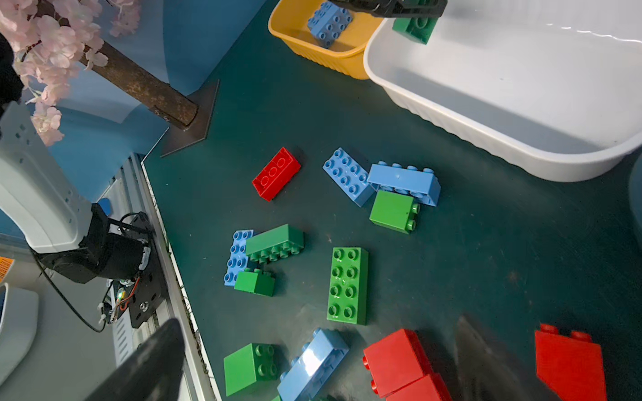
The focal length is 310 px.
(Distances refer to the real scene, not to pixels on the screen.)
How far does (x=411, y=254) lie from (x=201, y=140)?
0.445 metres

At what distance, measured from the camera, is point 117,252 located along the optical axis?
465 mm

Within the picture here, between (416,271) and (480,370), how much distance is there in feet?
0.697

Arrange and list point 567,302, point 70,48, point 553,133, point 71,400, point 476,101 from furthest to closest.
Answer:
1. point 71,400
2. point 70,48
3. point 476,101
4. point 553,133
5. point 567,302

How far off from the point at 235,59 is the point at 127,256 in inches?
16.10

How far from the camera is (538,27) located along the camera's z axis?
0.301 meters

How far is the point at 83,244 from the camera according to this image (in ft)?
1.342

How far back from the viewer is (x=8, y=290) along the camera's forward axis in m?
0.625

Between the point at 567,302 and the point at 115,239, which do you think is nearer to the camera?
the point at 567,302

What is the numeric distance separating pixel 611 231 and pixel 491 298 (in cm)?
9.4

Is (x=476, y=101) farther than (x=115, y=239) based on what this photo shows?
No

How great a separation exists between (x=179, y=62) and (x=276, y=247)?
20.20 inches

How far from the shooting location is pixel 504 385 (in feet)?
0.252

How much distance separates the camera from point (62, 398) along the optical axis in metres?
0.513

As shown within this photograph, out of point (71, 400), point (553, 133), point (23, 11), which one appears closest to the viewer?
point (553, 133)

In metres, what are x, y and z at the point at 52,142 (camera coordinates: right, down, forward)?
(-0.469, -0.096, 0.510)

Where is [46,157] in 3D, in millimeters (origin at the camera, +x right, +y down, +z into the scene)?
(-299, -45, 320)

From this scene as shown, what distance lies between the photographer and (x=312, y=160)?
0.408 metres

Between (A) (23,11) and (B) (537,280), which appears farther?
(A) (23,11)

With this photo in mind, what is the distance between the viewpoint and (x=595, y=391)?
0.193m

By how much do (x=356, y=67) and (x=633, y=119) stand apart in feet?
0.856

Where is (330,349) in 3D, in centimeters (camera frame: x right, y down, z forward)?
(0.7, 11.6, 28.0)

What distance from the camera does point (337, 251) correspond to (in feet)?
1.054
